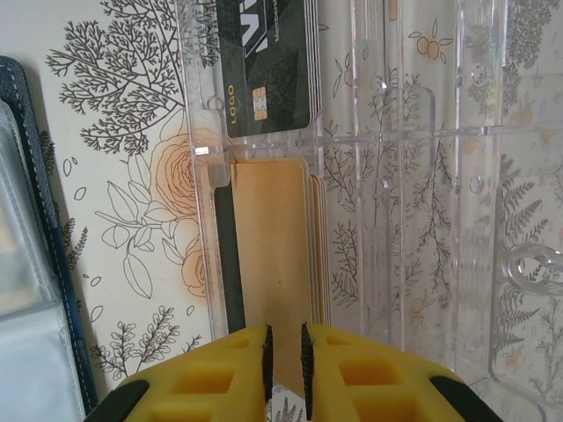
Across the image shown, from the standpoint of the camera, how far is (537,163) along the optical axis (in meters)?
0.247

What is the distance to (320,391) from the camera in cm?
6.3

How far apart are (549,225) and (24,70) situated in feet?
1.102

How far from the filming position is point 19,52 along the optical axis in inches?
4.50

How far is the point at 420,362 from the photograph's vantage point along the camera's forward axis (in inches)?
2.70

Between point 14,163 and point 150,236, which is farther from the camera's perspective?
point 150,236

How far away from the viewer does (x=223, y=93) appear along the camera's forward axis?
5.70 inches

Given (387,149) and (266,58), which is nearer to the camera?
(266,58)

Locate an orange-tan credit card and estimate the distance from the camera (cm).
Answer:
[273,255], 12.2 cm

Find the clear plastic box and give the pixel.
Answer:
[423, 176]

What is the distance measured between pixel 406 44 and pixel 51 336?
8.26 inches

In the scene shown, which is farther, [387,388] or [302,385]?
[302,385]

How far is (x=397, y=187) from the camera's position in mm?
193

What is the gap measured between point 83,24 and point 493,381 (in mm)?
335

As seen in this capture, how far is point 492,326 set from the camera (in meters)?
0.250

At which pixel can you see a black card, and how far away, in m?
(265, 70), 0.116 m

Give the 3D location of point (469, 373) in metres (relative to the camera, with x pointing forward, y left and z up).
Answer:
(0.246, -0.134, -0.118)

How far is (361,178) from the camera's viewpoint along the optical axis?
18.1cm

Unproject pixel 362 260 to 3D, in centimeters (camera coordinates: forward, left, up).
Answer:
(18.9, -4.3, -2.7)

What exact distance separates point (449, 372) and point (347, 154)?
12.6 centimetres
